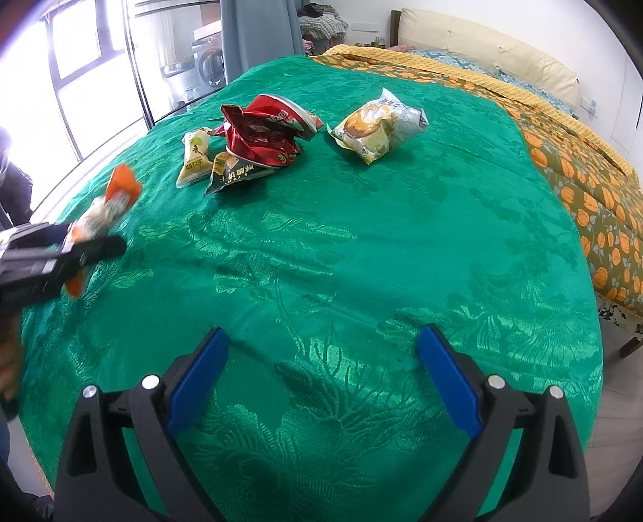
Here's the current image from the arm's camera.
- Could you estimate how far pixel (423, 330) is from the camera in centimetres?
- 10.4 cm
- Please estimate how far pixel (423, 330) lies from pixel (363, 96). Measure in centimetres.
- 40.4 cm
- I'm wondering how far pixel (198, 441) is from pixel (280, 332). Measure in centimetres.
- 6.7 cm
